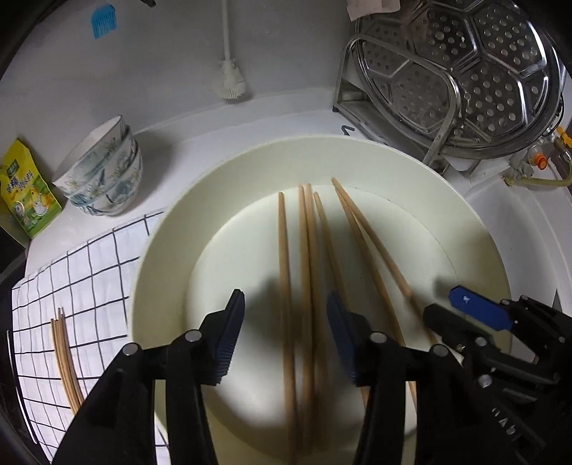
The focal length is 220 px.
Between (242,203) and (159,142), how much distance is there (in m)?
0.22

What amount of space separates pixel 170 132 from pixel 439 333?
0.39 m

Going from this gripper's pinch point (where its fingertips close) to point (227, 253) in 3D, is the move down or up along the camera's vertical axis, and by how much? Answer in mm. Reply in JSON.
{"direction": "up", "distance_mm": 23}

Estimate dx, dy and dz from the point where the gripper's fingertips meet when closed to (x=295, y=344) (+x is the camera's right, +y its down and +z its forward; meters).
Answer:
(0.008, 0.042, 0.017)

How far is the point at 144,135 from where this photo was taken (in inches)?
10.17

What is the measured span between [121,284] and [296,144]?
0.22 meters

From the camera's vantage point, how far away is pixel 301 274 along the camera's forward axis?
6.84 inches

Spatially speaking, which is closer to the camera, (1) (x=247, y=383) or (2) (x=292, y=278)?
(1) (x=247, y=383)

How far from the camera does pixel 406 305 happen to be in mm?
163

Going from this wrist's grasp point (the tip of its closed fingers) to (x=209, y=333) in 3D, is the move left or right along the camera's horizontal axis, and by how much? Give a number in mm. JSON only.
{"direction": "left", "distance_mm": 30}

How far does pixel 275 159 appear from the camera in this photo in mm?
180

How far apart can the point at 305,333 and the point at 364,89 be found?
13.32 inches

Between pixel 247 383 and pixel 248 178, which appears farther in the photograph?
pixel 248 178

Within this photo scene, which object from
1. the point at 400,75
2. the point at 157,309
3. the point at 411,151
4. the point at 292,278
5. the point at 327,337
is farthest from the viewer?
the point at 411,151

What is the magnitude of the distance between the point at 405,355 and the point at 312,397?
0.10m

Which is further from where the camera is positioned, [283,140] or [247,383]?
[283,140]

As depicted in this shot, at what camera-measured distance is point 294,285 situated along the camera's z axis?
6.69 inches

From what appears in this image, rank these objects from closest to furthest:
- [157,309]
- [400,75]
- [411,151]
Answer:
[157,309] → [400,75] → [411,151]

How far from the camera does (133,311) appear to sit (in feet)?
0.32

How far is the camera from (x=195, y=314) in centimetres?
15.5

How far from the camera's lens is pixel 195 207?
15.2 cm

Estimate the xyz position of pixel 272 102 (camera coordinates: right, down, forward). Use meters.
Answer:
(-0.022, -0.226, 0.309)

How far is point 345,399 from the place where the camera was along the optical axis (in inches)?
4.99

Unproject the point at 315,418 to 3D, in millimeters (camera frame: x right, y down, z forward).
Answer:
(22, 129, 119)

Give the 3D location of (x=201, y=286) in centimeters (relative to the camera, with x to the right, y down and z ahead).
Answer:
(-6.8, 3.8, 16.5)

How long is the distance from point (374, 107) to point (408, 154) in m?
0.14

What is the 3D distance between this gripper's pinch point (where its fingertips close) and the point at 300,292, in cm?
4.0
